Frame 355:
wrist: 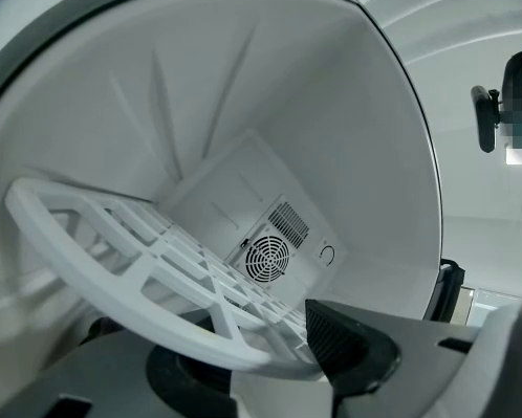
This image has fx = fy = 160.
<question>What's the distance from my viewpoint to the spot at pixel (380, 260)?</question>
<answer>10.1 in</answer>
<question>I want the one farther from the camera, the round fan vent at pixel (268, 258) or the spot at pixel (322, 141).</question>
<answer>The round fan vent at pixel (268, 258)</answer>
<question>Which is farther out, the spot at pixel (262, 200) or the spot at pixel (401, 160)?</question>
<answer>The spot at pixel (262, 200)</answer>
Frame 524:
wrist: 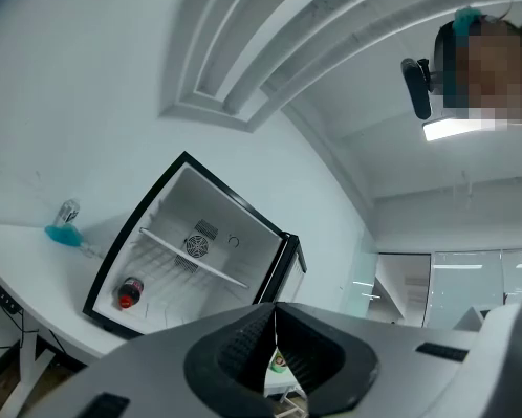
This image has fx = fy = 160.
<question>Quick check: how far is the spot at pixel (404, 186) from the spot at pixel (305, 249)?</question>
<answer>90.4 in</answer>
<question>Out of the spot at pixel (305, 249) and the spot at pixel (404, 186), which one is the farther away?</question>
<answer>The spot at pixel (404, 186)</answer>
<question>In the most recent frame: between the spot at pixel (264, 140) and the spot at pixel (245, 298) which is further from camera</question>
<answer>The spot at pixel (264, 140)</answer>
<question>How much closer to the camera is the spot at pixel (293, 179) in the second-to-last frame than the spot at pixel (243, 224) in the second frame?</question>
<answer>10.8 in</answer>
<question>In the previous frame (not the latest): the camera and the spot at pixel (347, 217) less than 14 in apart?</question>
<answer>Yes</answer>
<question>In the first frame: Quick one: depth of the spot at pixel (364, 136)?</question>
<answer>5.0 in</answer>
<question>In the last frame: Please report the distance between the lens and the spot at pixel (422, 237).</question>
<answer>69.9 in</answer>
